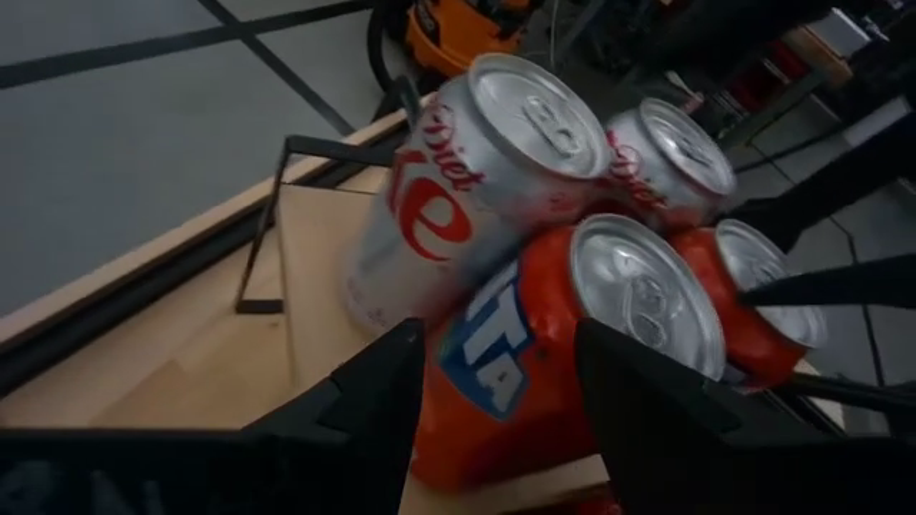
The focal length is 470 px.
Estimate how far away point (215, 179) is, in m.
1.395
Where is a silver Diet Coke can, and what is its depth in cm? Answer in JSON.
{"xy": [669, 183], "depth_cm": 18.9}
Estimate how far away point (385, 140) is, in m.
0.514
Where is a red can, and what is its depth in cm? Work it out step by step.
Location: (736, 259)
Edges: (724, 220), (786, 378)
Apparent size = √((786 − 724)² + (378 − 220)²) = 170 px
Actual size ≈ 6.0 cm
Distance = focal length × actual size ÷ apparent size = 470 × 6.0 ÷ 170 = 16.6 cm
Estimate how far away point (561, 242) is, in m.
0.136
